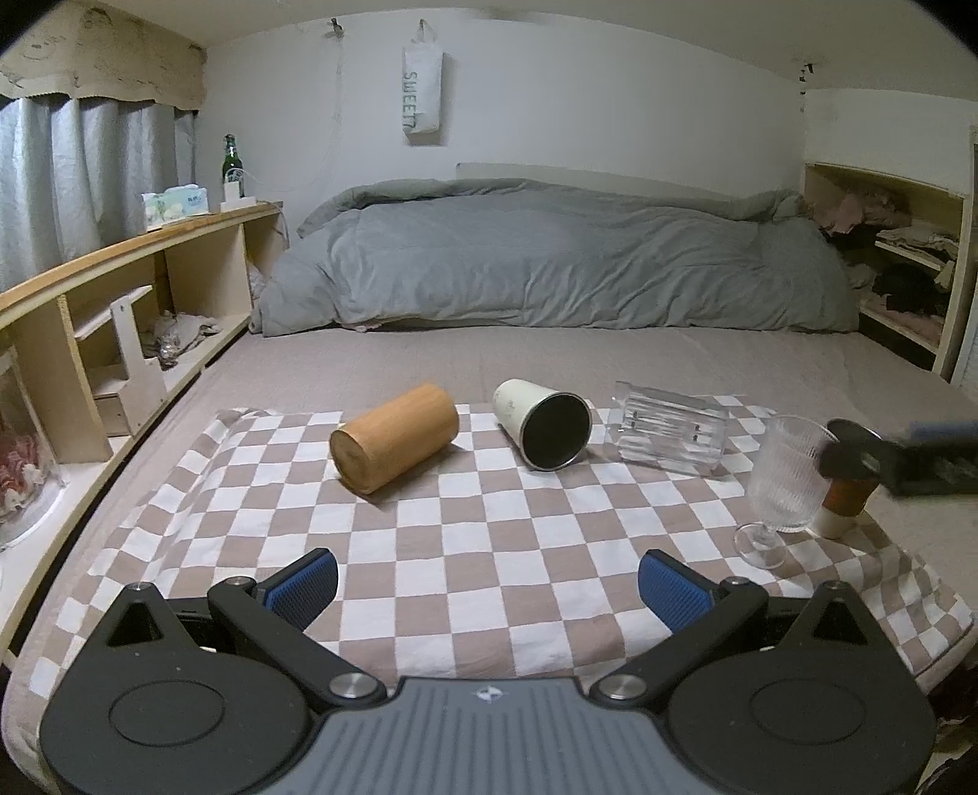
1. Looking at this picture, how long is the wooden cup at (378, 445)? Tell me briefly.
0.134 m.
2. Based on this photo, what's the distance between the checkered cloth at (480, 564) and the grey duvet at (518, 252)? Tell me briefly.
That's roughly 0.936 m.
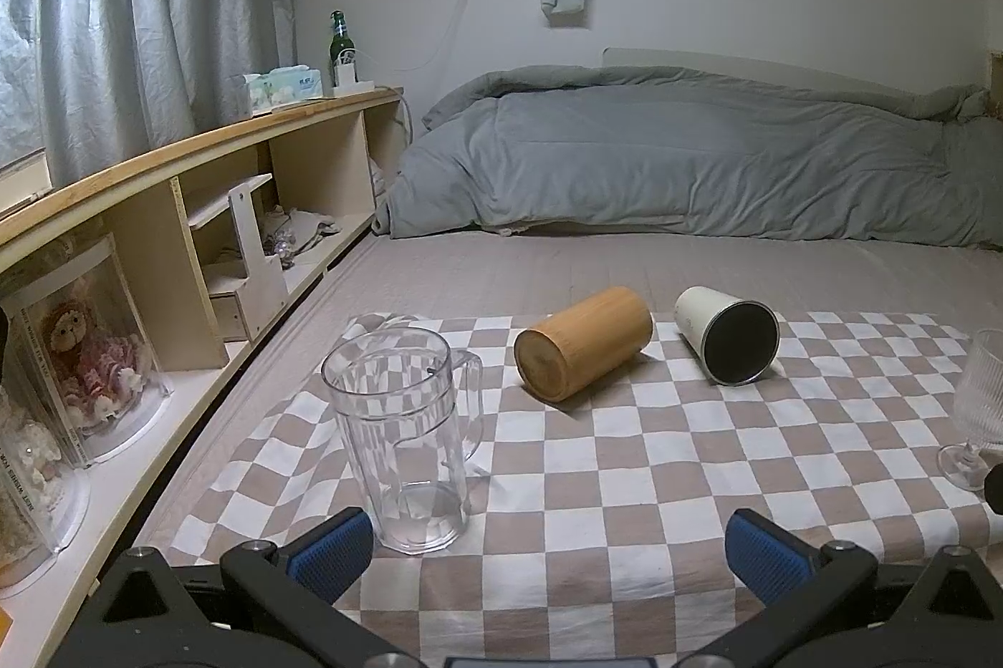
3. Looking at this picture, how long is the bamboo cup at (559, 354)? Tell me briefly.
0.135 m.
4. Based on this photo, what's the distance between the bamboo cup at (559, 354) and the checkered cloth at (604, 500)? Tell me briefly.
That's roughly 0.129 m.
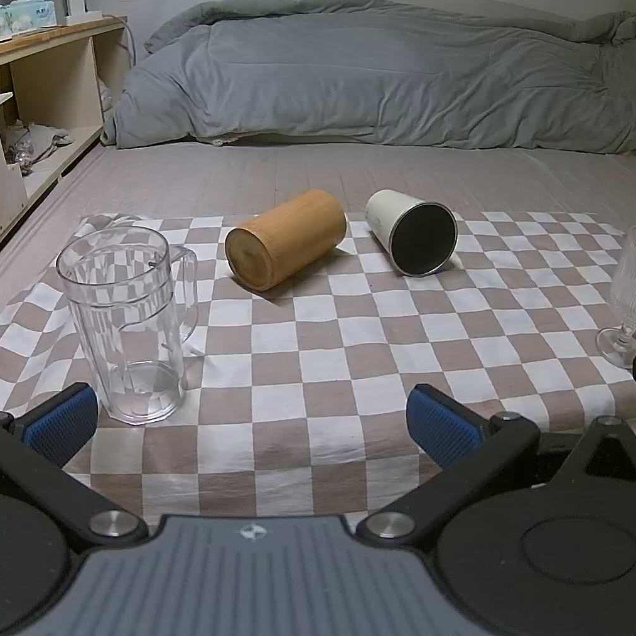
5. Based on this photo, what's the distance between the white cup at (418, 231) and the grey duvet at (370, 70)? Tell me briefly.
That's roughly 0.786 m.
